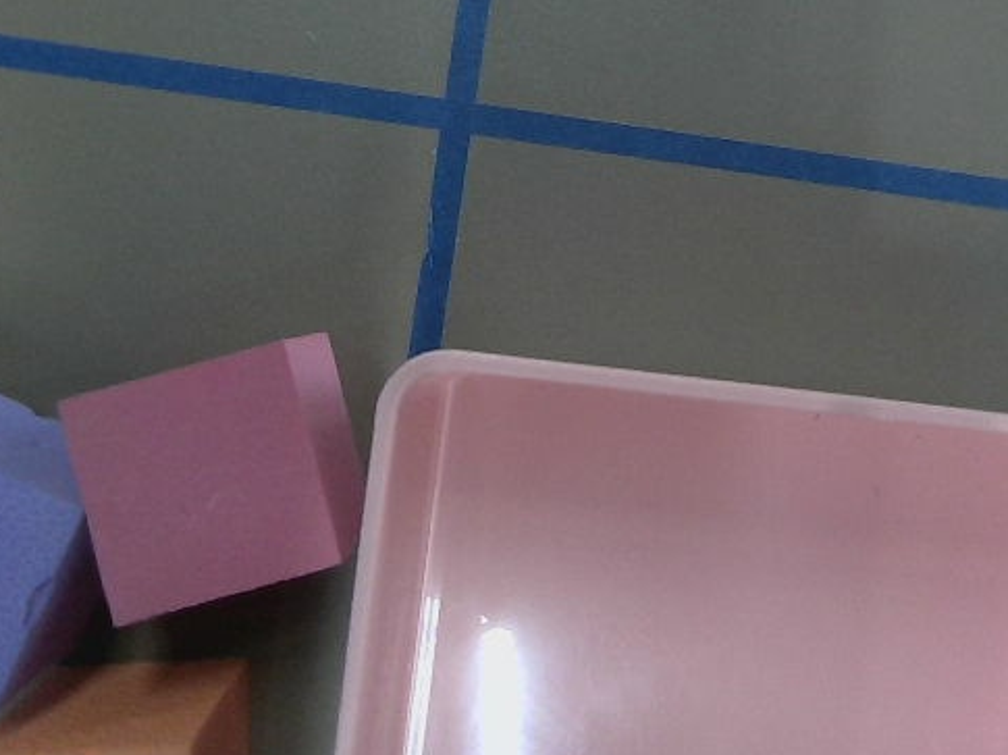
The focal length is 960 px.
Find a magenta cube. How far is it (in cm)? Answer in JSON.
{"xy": [215, 466], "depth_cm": 24.7}
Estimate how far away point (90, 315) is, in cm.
30.2
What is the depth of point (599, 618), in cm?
30.8
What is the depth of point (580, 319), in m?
0.311
